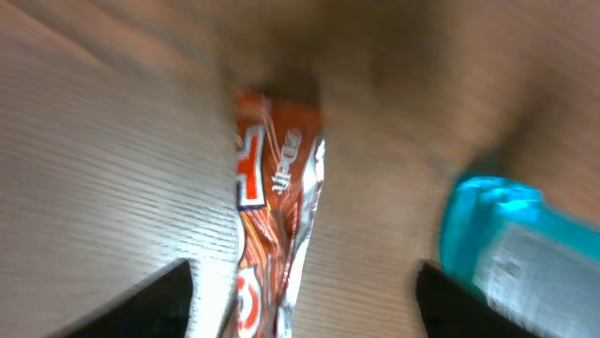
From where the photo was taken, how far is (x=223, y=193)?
153mm

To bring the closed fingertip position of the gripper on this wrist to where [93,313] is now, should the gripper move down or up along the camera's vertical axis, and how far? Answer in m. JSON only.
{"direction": "down", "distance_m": 0.042}

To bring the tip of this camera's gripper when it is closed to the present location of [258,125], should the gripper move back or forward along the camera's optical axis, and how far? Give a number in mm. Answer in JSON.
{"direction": "forward", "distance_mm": 38}

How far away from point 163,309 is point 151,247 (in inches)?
3.53

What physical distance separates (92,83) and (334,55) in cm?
10.8

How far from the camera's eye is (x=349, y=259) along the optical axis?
17.6cm

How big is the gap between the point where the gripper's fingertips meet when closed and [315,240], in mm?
75

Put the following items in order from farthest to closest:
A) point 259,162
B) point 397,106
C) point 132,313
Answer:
point 397,106 → point 259,162 → point 132,313

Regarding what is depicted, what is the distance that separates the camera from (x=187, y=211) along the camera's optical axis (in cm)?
15.3

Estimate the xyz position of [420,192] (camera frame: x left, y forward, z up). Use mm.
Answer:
(-67, 171, -13)

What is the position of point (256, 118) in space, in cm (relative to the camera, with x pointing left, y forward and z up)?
(2.0, 13.5, 2.2)

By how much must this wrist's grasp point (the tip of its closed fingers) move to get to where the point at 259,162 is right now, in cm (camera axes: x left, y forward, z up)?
(1.7, 3.5, 3.6)

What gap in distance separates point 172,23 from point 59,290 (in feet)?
0.470

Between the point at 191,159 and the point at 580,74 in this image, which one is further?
the point at 580,74

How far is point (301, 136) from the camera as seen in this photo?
0.134m

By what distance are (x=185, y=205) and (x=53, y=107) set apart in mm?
70

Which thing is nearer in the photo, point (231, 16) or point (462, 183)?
point (231, 16)

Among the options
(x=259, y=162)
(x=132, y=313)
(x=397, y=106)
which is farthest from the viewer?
(x=397, y=106)

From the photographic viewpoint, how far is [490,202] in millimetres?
162

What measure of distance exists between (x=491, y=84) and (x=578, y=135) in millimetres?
70

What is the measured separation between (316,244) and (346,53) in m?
0.101

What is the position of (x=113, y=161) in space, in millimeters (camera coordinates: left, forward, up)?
(88, 141, 4)

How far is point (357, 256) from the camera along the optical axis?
0.176 m

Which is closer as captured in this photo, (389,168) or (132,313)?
(132,313)

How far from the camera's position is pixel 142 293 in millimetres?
72

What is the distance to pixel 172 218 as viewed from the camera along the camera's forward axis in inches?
6.01

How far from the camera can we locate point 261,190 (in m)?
0.131
